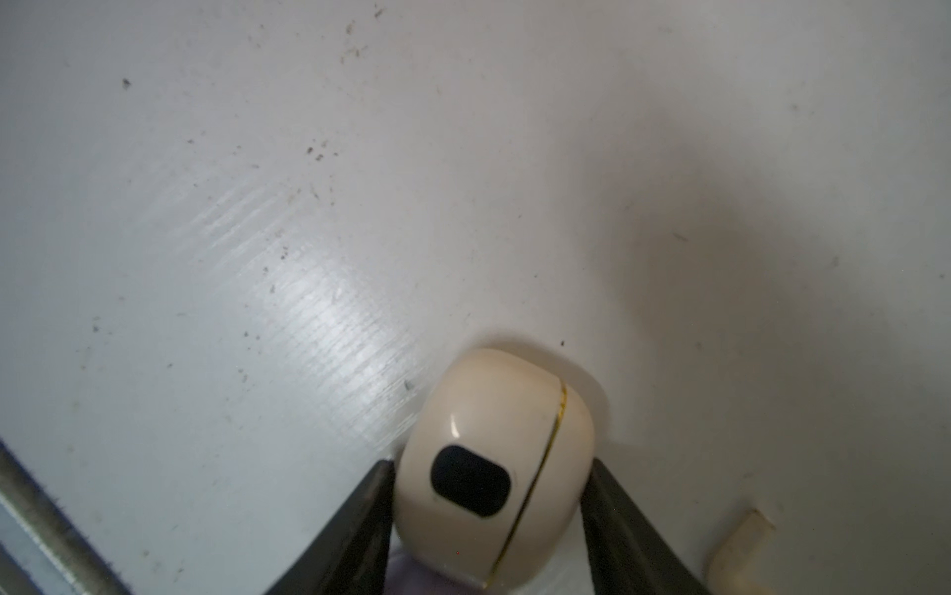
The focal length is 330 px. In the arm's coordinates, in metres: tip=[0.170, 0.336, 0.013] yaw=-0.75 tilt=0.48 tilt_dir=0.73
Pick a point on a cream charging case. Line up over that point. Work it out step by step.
Cream charging case: pixel (494, 464)
Going straight down, the gripper lands at: (484, 479)
Error right in the picture ≈ 0.002 m
Error up in the picture ≈ 0.011 m
Picture right, in the arm's axes = (cos(yaw), sin(yaw)) = (cos(-0.75), sin(-0.75)) = (0.732, -0.682)
Picture up, in the arm's axes = (-sin(yaw), cos(yaw)) = (0.682, 0.732)
Move = error right × picture right + error up × picture up = 0.002 × (0.732, -0.682) + 0.011 × (0.682, 0.732) = (0.009, 0.007) m
New position = tip + move = (0.170, 0.336) + (0.009, 0.007) = (0.179, 0.343) m
Length of the move = √(0.009² + 0.007²) = 0.011 m
Lined up to begin with (within 0.02 m)? 0.011 < 0.02, so yes
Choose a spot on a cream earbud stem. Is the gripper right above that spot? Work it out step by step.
Cream earbud stem: pixel (741, 548)
Going straight down, the gripper lands at: (484, 479)
Error right in the picture ≈ 0.077 m
Error up in the picture ≈ -0.023 m
Picture right, in the arm's axes = (cos(yaw), sin(yaw)) = (cos(-0.75), sin(-0.75)) = (0.732, -0.682)
Picture up, in the arm's axes = (-sin(yaw), cos(yaw)) = (0.682, 0.732)
Move = error right × picture right + error up × picture up = 0.077 × (0.732, -0.682) + (-0.023) × (0.682, 0.732) = (0.041, -0.069) m
New position = tip + move = (0.170, 0.336) + (0.041, -0.069) = (0.211, 0.267) m
Length of the move = √(0.041² + (-0.069)²) = 0.080 m
Lined up (within 0.02 m)? 0.080 ≥ 0.02, so no
